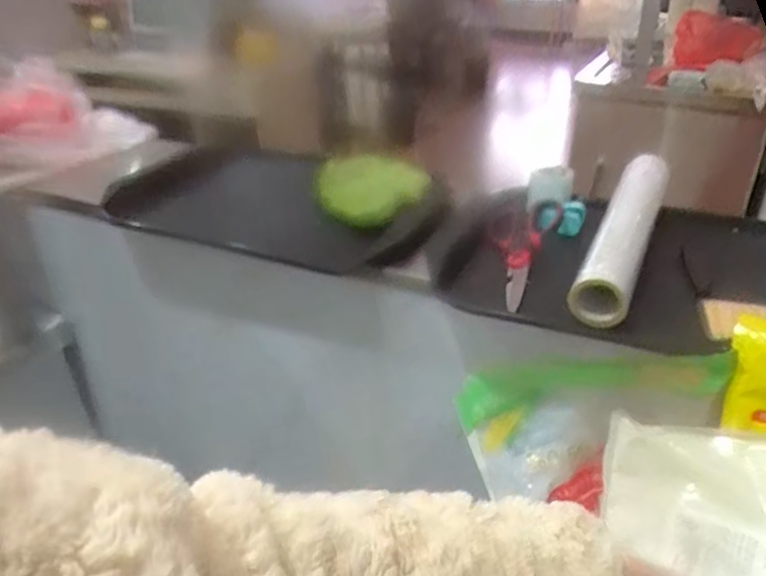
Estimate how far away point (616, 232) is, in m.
0.62
